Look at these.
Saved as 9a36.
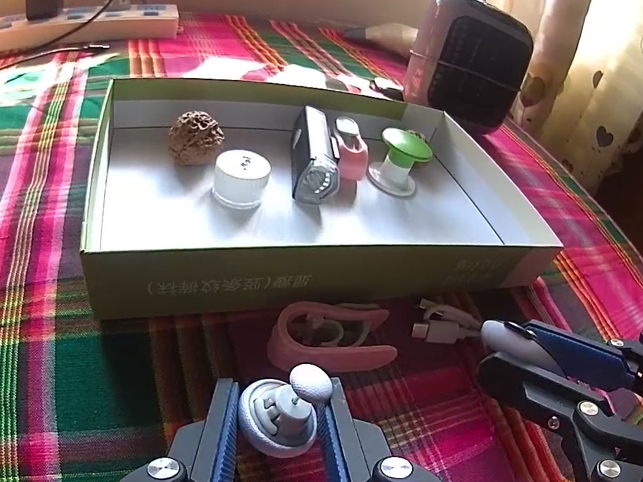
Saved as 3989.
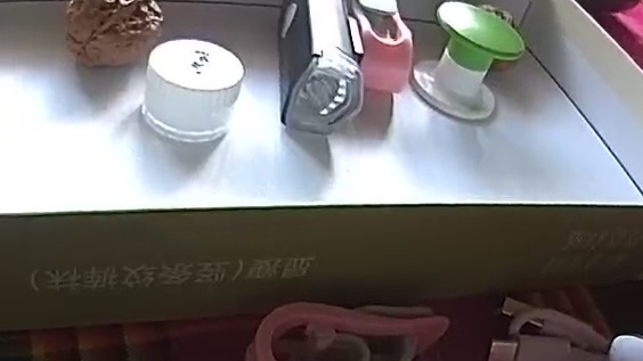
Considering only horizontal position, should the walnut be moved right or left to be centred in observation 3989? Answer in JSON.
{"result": "right"}
